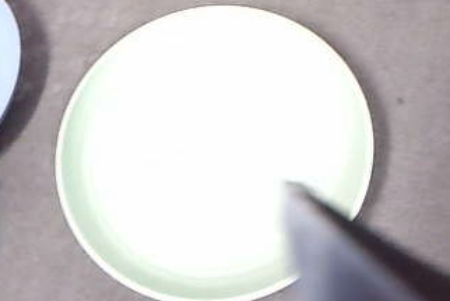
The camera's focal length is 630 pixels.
The fingertips would come level with the plate near (215, 104) after a forward move of twenty-eight centimetres.
The sideways correction needed to align the end effector with the plate near (215, 104) is five centimetres right.
